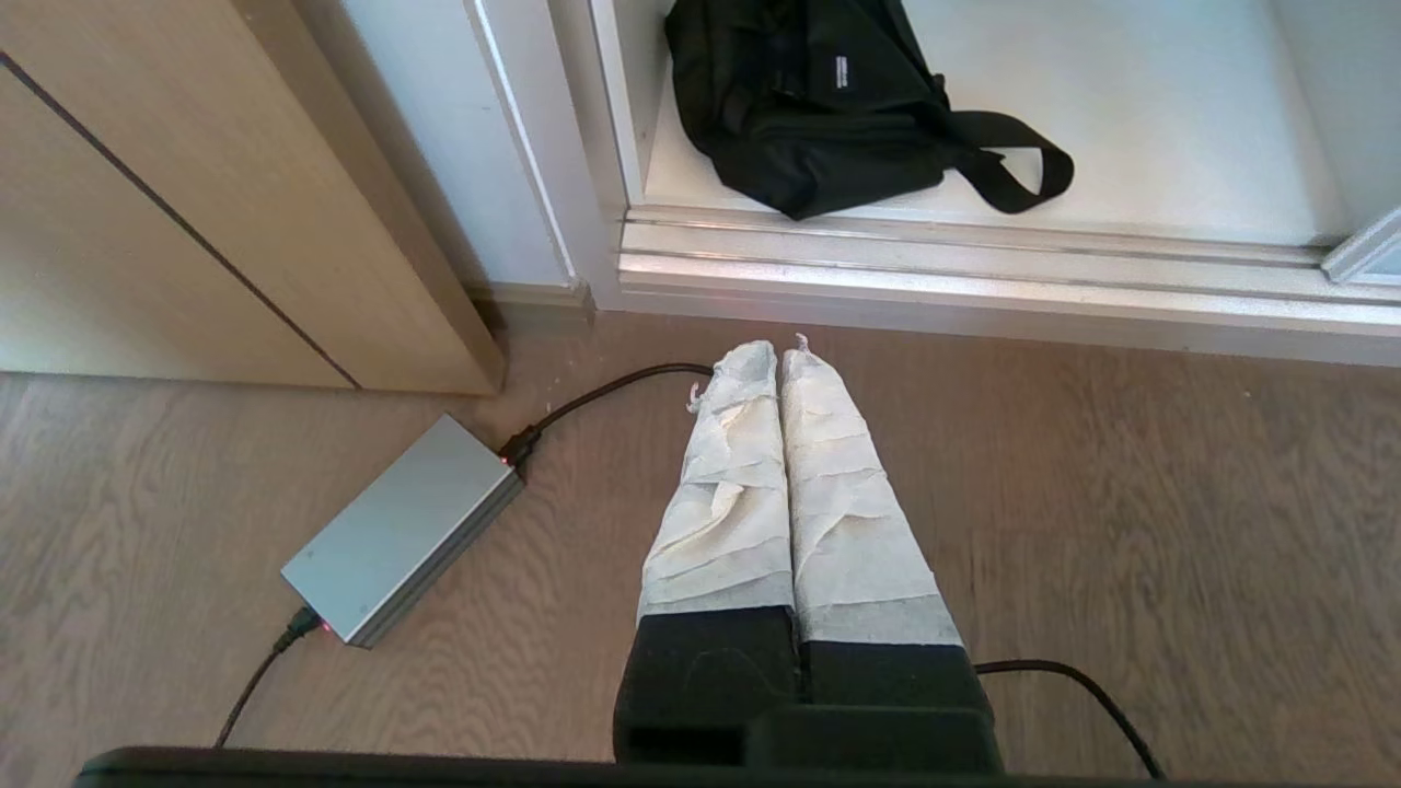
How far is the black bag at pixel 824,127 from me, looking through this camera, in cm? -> 73.8 centimeters
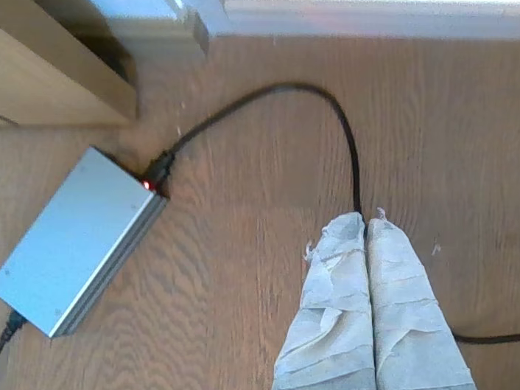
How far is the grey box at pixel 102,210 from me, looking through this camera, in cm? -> 57.4 centimeters
